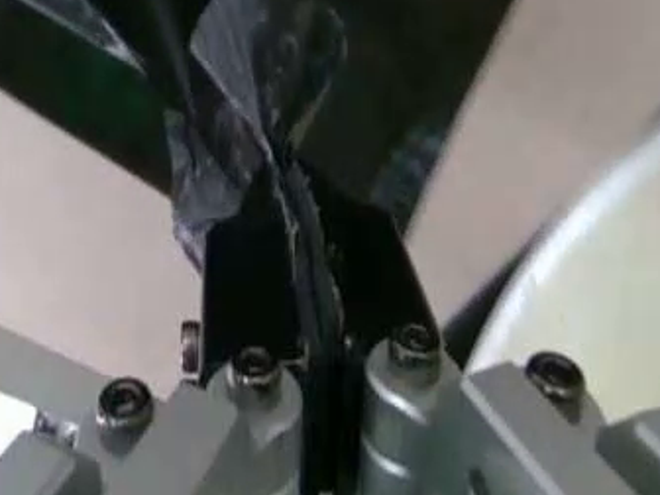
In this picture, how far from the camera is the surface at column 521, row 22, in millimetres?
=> 472 mm.
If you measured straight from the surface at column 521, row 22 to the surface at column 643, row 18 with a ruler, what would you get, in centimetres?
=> Around 8.0 cm.
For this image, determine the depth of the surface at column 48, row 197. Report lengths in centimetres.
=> It's 56.3 cm away.
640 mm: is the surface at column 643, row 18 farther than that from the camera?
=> No.
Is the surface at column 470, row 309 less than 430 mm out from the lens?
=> No.
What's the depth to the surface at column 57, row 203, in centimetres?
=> Somewhere near 56.8 cm.
